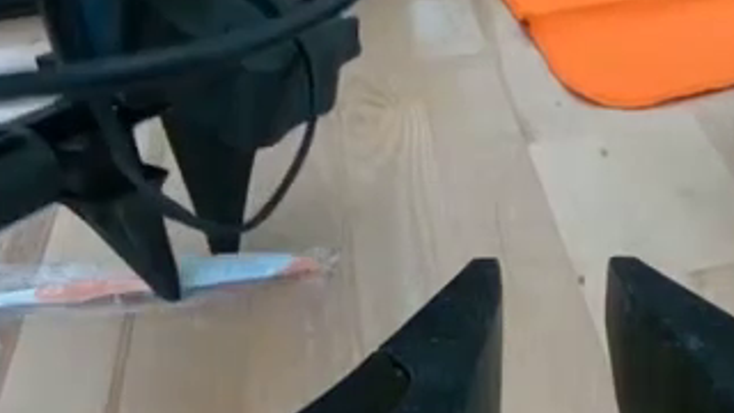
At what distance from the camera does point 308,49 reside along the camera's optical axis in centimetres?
24.7

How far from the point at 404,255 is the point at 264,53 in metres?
0.13

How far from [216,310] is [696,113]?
26.1 cm

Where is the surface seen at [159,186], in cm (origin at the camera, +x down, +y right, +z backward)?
(-0.8, -7.3, -28.3)

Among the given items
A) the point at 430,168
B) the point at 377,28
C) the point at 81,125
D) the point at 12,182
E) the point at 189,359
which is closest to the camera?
the point at 12,182

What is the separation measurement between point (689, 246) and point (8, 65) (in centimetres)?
42.0

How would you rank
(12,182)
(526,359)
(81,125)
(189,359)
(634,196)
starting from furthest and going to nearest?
(634,196) → (189,359) → (526,359) → (81,125) → (12,182)

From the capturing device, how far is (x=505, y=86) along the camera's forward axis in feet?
1.36

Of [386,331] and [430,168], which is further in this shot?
[430,168]

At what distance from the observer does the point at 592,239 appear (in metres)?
0.33

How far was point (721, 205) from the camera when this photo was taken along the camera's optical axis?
32.9 cm

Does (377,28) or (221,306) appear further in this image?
(377,28)

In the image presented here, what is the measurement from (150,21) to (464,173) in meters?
0.17

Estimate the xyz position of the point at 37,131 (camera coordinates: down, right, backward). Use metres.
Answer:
(-0.025, -0.104, -0.254)

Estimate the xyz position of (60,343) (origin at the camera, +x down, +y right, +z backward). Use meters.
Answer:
(0.055, -0.123, -0.329)

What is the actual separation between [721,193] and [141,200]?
0.834ft

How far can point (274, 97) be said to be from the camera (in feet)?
0.81

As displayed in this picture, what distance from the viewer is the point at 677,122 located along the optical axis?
374mm

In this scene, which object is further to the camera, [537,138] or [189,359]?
[537,138]

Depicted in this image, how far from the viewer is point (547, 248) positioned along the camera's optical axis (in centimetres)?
32.7

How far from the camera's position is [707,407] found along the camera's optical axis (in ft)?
0.22

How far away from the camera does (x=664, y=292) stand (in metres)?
0.09

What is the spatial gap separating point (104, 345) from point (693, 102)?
312 mm
